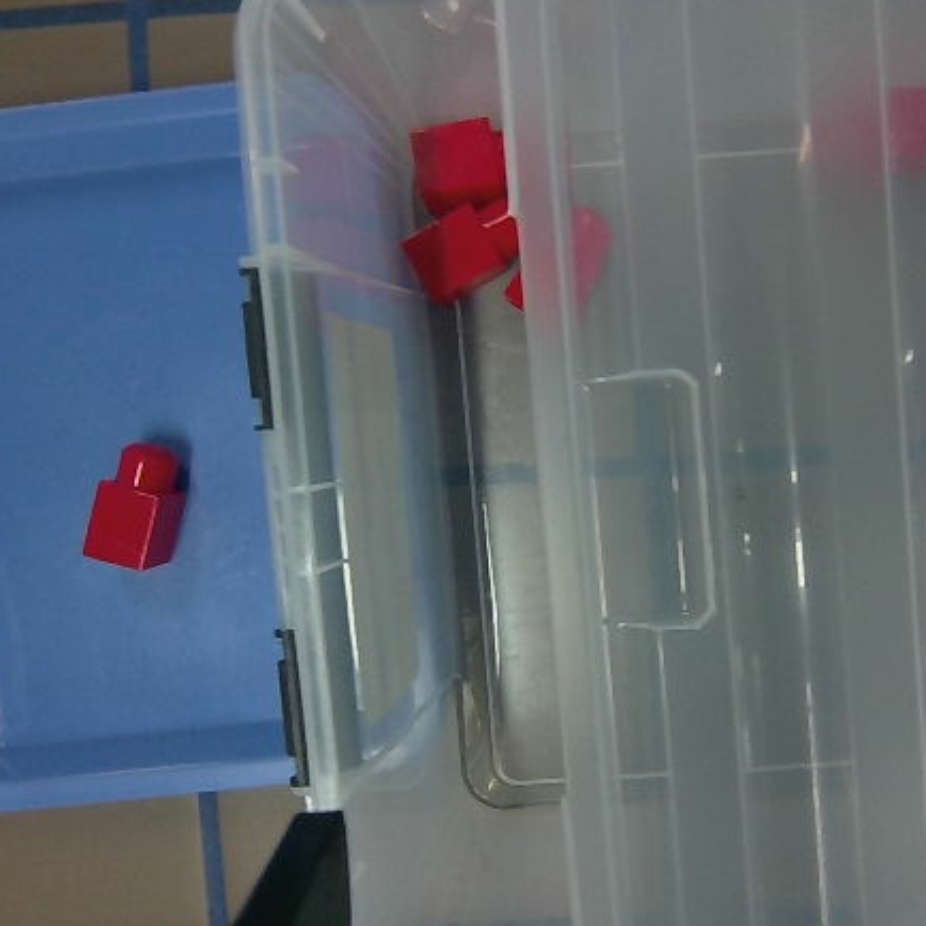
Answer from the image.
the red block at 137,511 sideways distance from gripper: 21.9 cm left.
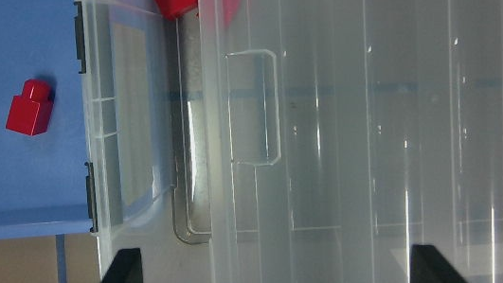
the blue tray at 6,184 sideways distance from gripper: 28.2 cm left.
